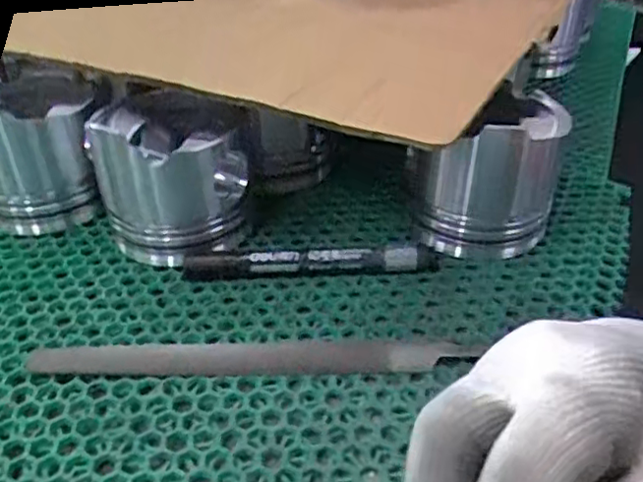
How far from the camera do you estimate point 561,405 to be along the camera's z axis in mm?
159

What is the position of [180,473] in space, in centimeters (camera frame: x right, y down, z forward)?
(-6.0, 9.9, 27.0)

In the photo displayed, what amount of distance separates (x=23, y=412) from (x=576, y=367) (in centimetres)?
24.6

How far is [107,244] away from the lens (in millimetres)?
394

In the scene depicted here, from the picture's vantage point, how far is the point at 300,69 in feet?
1.860

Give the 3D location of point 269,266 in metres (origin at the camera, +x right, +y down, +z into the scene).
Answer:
(-0.029, 0.014, 0.361)

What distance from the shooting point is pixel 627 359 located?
0.175m

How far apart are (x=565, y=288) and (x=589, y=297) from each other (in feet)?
0.044

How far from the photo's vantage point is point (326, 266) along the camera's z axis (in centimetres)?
36.1

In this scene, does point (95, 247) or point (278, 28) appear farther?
point (278, 28)

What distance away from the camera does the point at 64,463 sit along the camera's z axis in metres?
0.274

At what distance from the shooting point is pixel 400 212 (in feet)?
1.309

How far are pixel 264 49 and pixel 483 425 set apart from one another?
483 mm

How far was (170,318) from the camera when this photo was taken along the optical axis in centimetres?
34.4

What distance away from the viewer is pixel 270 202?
0.422 meters

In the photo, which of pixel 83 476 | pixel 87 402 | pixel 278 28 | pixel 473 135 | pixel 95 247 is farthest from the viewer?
pixel 278 28

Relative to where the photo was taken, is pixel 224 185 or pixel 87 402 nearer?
pixel 87 402

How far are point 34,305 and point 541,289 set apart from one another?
0.285 m

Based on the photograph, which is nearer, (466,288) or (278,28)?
(466,288)

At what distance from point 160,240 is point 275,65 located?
0.277 metres

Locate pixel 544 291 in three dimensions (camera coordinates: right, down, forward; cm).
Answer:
(12.7, 2.9, 36.2)

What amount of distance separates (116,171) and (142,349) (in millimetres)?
100

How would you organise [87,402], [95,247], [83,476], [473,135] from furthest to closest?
[95,247] → [473,135] → [87,402] → [83,476]
